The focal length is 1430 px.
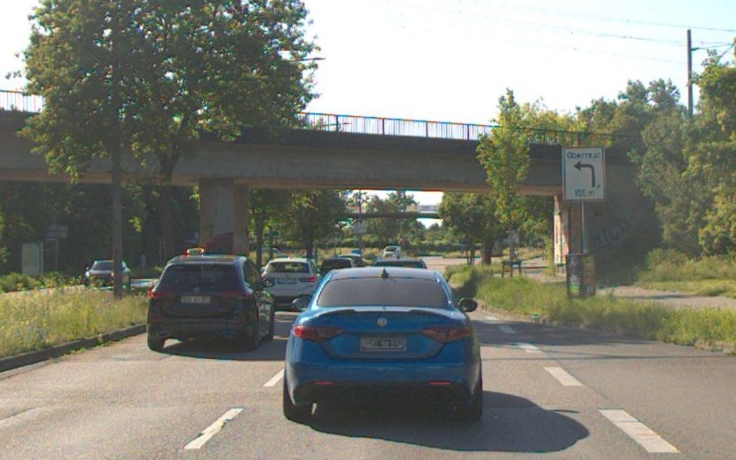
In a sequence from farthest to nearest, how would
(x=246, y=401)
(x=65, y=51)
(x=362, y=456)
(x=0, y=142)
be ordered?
(x=0, y=142) → (x=65, y=51) → (x=246, y=401) → (x=362, y=456)

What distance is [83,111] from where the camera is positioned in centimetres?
3791

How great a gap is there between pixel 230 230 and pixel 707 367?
131ft

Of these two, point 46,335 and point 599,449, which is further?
point 46,335

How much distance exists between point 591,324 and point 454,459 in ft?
64.5

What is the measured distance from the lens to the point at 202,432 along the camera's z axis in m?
12.7

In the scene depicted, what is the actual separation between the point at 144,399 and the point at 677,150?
170 feet

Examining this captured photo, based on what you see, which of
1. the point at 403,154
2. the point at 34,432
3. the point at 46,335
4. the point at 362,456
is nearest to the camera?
the point at 362,456

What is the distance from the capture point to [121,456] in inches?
441

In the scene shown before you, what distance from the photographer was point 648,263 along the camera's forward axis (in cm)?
6008

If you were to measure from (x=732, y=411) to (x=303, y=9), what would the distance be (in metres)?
28.9

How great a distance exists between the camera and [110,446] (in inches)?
469

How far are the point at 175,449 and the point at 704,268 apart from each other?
4657 cm

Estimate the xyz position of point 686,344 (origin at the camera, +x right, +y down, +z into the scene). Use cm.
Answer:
(564, 193, 2498)

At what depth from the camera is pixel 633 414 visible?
14.0m

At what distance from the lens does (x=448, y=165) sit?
64.4m

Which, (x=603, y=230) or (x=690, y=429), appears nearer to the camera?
(x=690, y=429)

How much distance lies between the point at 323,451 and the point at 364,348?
1056 mm

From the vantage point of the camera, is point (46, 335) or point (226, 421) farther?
point (46, 335)

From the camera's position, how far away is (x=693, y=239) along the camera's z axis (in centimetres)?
6043

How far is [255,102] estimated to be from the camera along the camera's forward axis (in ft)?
129

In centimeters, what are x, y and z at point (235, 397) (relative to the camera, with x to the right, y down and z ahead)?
(-150, 180, 1624)

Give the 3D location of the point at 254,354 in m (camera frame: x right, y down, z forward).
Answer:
(-1.84, 1.91, 23.31)
